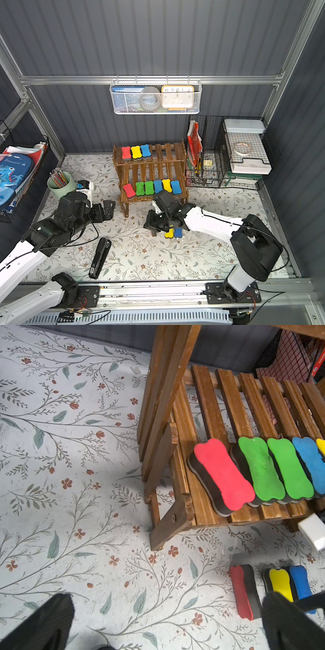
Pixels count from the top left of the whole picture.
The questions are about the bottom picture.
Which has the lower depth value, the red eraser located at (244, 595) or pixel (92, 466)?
red eraser located at (244, 595)
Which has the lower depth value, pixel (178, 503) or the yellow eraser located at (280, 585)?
pixel (178, 503)
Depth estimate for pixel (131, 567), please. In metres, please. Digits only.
0.297
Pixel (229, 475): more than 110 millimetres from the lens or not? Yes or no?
Yes
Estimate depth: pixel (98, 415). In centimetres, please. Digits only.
38.6
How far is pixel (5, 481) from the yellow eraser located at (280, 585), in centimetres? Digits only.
45.3
